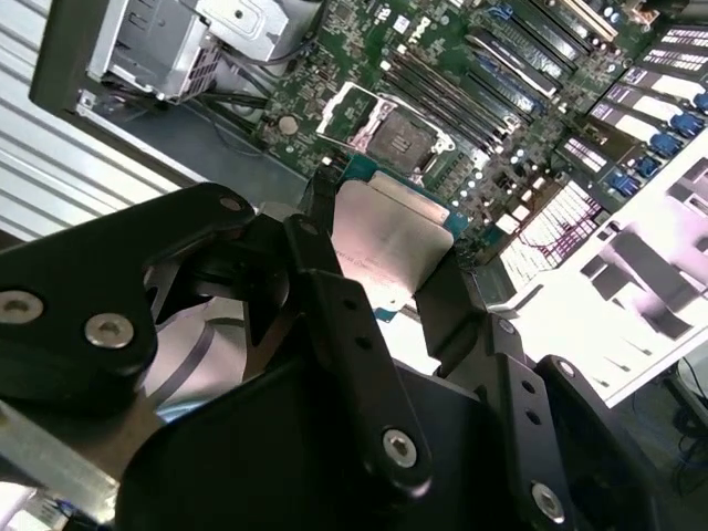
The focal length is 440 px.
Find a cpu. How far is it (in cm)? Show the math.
Pixel: (383, 227)
Opposite edges: (335, 202), (431, 274)
Span in pixels = sqrt((431 - 335)**2 + (274 - 202)**2) = 120 px
Physical span ~ 4.2 cm
Distance = focal length * physical span / span in pixels = 440 * 4.2 / 120 = 15.4 cm
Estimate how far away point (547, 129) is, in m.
0.470
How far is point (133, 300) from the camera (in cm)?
6.9
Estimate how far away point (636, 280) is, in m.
0.547
